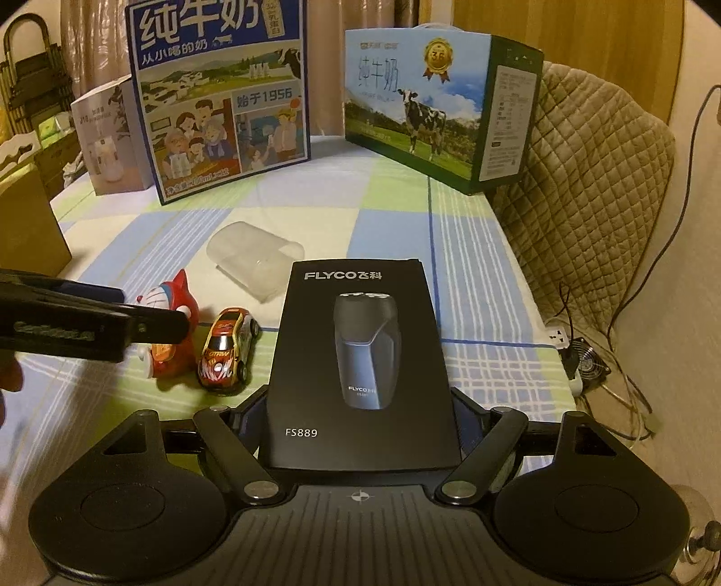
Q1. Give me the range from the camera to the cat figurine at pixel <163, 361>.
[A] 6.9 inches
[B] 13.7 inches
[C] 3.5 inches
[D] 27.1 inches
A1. [A] 6.9 inches

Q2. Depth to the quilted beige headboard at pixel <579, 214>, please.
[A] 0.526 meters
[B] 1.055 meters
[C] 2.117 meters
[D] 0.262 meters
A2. [A] 0.526 meters

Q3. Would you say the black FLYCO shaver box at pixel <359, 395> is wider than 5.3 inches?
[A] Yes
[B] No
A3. [B] No

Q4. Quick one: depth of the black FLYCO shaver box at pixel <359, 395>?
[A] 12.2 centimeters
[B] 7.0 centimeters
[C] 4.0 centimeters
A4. [A] 12.2 centimeters

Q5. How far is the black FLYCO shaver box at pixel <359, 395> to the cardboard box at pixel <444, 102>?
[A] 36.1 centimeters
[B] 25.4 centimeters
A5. [A] 36.1 centimeters

